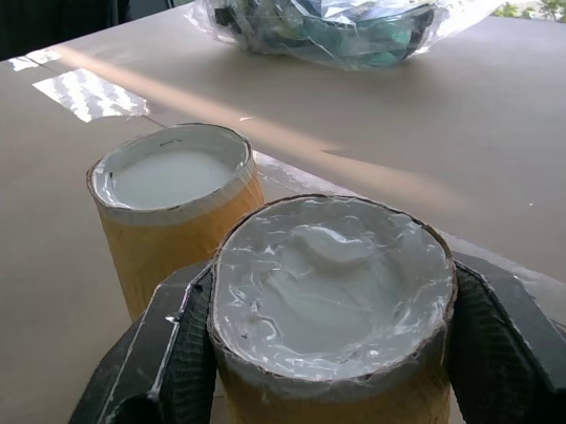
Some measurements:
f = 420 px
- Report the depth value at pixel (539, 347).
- 0.060m
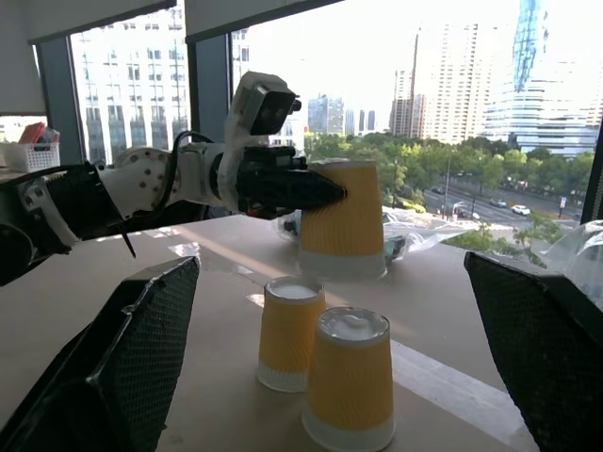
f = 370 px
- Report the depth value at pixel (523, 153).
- 0.883m
